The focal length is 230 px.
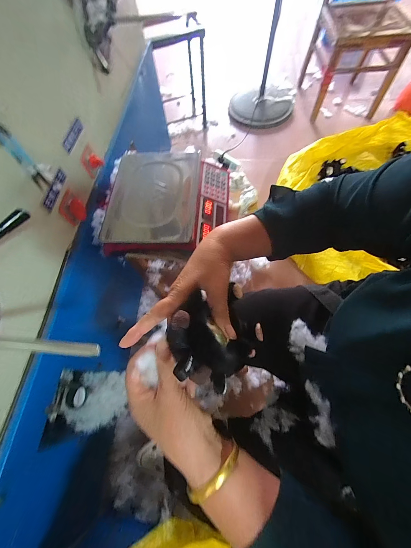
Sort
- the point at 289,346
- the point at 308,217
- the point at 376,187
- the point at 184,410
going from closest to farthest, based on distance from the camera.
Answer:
the point at 184,410 < the point at 376,187 < the point at 308,217 < the point at 289,346

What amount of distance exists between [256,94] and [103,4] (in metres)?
1.15

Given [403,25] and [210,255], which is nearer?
[210,255]

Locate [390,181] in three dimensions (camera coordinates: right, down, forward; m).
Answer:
(0.194, -0.097, 0.243)

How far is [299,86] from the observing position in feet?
5.42

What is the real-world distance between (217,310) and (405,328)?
16.6cm

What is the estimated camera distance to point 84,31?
1.729ft

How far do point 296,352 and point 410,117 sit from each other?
1.68m

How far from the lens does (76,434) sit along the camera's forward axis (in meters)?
0.59

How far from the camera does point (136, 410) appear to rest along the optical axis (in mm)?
240

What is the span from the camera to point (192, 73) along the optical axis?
1.33 metres

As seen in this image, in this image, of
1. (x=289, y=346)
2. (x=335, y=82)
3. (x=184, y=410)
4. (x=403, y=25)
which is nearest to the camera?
(x=184, y=410)

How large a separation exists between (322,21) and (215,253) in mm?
1755

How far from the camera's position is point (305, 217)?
305mm

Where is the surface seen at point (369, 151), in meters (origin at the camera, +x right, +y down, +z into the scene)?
(0.936, -0.698, 1.322)

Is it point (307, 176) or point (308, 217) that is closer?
point (308, 217)

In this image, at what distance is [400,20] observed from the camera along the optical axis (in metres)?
1.14

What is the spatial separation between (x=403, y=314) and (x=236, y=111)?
169.1cm

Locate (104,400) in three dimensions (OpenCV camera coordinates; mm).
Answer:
(-279, 348, 637)

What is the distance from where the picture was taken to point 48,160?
458 millimetres

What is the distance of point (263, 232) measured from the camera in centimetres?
30.7

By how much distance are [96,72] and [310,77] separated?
1.71 metres

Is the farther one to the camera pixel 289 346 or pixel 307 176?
pixel 307 176
